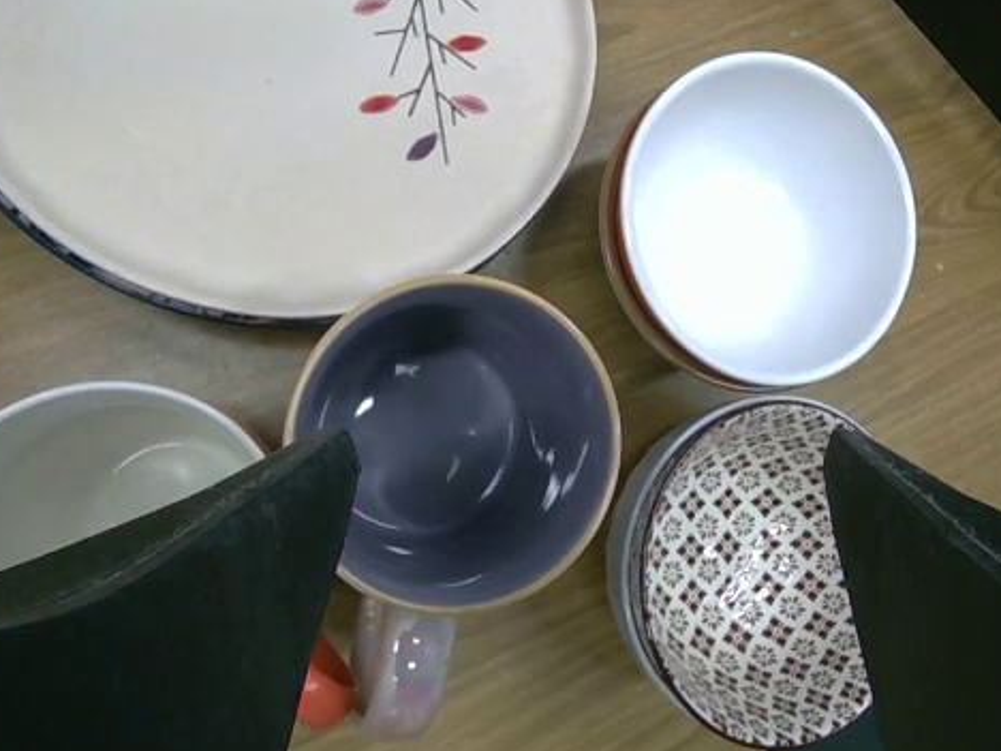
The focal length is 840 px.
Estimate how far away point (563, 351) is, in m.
0.235
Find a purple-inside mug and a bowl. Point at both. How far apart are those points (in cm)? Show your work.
Purple-inside mug: at (473, 396), depth ≈ 32.0 cm
Bowl: at (768, 223), depth ≈ 33.1 cm
Offset in the image plane ≈ 13.3 cm
Depth offset = 33.1 - 32.0 = 1.1 cm
Straight-line distance = sqrt(offset in the image plane^2 + depth offset^2) = sqrt(13.3^2 + 1.1^2) = 13.3 cm
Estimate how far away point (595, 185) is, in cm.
35.5
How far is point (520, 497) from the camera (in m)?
0.287
